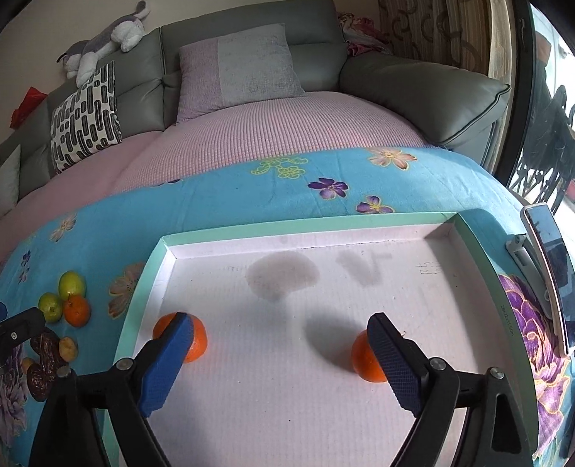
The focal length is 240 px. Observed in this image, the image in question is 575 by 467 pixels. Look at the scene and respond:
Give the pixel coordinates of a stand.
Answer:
(530, 266)

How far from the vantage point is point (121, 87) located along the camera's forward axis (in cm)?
69.2

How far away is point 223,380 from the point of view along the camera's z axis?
0.133 meters

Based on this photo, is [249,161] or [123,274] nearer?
[123,274]

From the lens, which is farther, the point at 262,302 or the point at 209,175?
the point at 209,175

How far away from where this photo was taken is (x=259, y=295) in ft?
0.593

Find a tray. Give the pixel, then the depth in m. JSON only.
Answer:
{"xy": [481, 248], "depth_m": 0.154}

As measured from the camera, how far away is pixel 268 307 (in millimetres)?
172

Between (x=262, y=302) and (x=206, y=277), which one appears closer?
(x=262, y=302)

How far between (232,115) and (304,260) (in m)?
0.506

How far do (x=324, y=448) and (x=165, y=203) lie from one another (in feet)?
1.083

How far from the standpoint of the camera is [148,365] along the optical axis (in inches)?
2.51

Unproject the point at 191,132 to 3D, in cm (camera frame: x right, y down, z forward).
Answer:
(-23.3, -25.5, 51.3)

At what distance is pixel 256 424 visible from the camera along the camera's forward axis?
11.0cm

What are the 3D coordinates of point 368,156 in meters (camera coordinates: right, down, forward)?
(0.121, -0.117, 0.329)

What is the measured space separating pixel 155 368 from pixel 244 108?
655mm

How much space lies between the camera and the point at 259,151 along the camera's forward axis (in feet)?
1.284

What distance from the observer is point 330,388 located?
0.124 metres

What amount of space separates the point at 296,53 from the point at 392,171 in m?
0.736
